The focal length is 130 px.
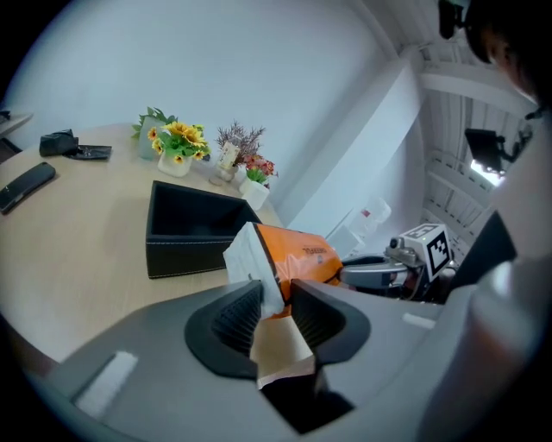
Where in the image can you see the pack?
[297, 251]

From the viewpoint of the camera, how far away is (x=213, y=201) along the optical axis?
0.258m

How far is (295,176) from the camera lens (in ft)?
3.542

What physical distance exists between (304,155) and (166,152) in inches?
37.60

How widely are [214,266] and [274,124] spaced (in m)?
0.952

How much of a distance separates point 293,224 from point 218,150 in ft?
2.572

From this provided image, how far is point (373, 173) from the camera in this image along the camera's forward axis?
0.955 meters

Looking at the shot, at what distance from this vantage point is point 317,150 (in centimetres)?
99.1

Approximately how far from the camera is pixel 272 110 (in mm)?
725

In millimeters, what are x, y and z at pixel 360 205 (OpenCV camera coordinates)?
(956, -172, 1339)

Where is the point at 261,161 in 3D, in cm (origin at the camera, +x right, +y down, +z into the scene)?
(-6.2, -24.6, 51.2)

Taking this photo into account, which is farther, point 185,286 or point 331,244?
point 331,244

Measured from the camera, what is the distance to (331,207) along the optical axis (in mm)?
1041

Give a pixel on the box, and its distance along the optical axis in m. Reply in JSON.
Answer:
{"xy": [190, 229], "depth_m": 0.254}

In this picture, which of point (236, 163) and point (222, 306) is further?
point (236, 163)

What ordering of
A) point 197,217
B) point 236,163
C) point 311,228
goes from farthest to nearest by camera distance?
point 311,228, point 236,163, point 197,217

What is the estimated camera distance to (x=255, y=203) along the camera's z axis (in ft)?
1.643

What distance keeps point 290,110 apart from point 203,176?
76.0 centimetres

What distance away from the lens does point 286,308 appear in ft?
0.358
